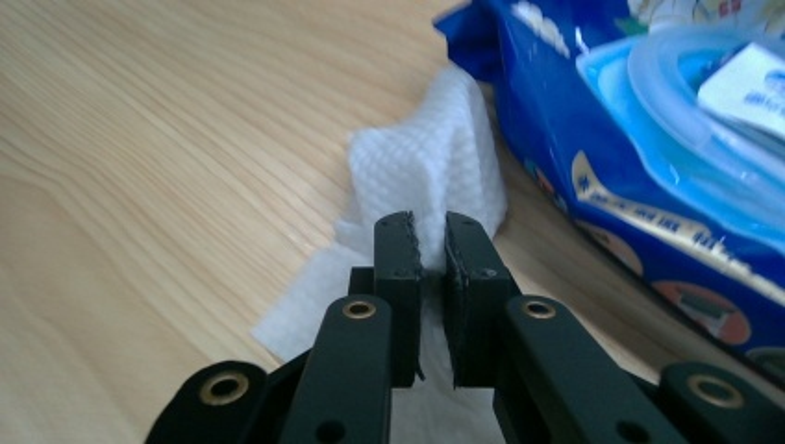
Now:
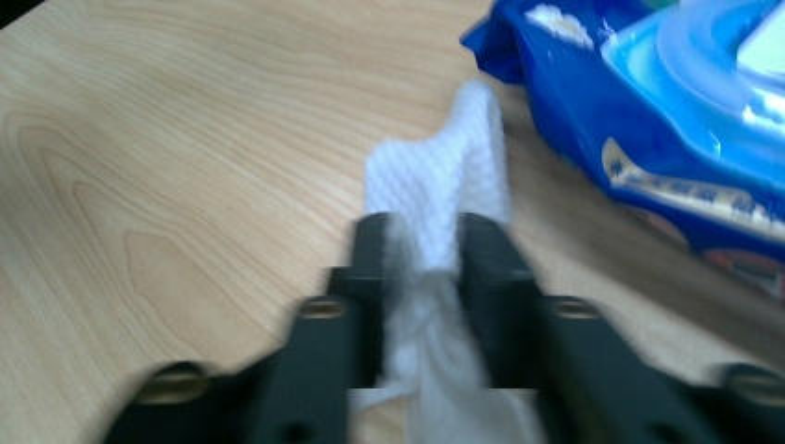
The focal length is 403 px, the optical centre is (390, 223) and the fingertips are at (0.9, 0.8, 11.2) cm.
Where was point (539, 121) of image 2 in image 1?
[509, 123]
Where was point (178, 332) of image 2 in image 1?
[36, 307]
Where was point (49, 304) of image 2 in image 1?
out of view
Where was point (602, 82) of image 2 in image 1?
[577, 94]
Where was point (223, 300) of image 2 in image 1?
[109, 274]
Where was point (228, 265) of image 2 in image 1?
[124, 232]
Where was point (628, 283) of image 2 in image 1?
[572, 306]
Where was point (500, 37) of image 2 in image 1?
[478, 27]
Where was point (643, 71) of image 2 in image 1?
[613, 91]
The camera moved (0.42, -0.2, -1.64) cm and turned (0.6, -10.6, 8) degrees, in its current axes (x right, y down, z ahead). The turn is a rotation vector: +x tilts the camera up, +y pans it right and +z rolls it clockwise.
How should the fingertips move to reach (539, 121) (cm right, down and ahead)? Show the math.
Match in image 1: (509, 123)
Lens distortion: small
Corrected for the turn = (509, 123) rotated by (-0.6, 10.6, -8) degrees = (579, 98)
Shift in x = 579 - 539 = 40 px
Pixels from centre = 579 - 390 = 189 px
Depth = (focal length · move right - pixels from centre · move ahead) / shift = (403 · 0.42 - 189 · (-1.64)) / 40 = (169.26 - (-309.96)) / 40 = 479.22 / 40 = 12.0 cm
Right of the camera = (x - centre x) · depth / focal length = (539 - 390) · 12.0 / 403 = 4.4 cm
Down from the camera = (y - centre y) · depth / focal length = (121 - 223) · 12.0 / 403 = -3.0 cm
Offset = (right, down, depth) - fingertips = (4.4, -3.0, 12.0) - (0.9, 0.8, 11.2) = (3.5, -3.8, 0.8) cm
Is that point where the fingertips would close? no
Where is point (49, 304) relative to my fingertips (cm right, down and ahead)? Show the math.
Match in image 1: out of view, so can't triangulate
Estimated depth ≈ 16.6 cm
Right of the camera ≈ -14.2 cm
Down from the camera ≈ 3.4 cm
Offset = (right, down, depth) - fingertips = (-14.2, 3.4, 16.6) - (0.9, 0.8, 11.2) = (-15.1, 2.6, 5.4) cm
Is that point where the fingertips would close? no
